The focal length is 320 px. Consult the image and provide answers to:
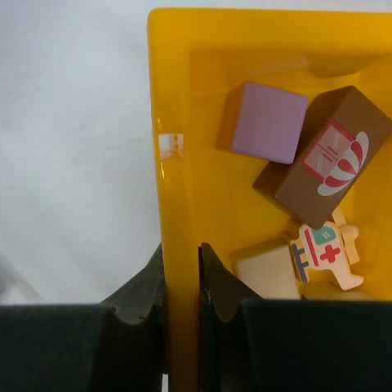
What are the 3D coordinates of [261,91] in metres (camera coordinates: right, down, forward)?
(0.031, -0.050, 0.154)

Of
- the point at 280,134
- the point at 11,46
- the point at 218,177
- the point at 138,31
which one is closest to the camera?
the point at 280,134

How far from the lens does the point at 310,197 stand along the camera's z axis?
0.173 meters

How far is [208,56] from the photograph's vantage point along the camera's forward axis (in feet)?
0.349

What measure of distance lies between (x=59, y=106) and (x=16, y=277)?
16.8 centimetres

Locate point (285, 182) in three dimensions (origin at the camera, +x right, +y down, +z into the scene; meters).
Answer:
(0.046, -0.007, 0.168)

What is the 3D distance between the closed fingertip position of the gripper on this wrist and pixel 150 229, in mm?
95

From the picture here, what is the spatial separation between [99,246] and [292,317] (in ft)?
0.799

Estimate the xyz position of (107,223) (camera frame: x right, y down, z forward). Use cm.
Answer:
(-7.0, 2.2, 25.2)

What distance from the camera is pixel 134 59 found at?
0.223 m

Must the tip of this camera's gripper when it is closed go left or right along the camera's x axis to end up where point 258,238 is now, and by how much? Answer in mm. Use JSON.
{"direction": "right", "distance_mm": 44}

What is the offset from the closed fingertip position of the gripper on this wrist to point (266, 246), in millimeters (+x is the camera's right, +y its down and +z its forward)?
(48, 6, 44)

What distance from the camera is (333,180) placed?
0.566ft

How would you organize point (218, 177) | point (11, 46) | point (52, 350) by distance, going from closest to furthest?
point (52, 350) < point (218, 177) < point (11, 46)

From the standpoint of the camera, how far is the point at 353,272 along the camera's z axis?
0.682 ft

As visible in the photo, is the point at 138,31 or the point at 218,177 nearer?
the point at 218,177

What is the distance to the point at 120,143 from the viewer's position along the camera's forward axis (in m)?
0.237

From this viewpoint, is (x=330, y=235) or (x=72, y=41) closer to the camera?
(x=330, y=235)

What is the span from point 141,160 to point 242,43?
146 millimetres

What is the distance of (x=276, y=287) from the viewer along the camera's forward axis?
0.190 metres

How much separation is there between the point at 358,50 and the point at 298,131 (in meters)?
0.056

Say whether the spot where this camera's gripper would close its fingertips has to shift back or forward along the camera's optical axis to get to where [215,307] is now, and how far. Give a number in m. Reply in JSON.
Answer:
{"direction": "back", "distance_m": 0.075}

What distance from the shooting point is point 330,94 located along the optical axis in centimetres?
17.3

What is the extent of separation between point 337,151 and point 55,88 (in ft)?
0.698

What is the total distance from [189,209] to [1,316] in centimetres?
6.9

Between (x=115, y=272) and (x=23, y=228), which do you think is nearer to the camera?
(x=115, y=272)

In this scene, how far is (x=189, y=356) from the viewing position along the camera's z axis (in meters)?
0.100
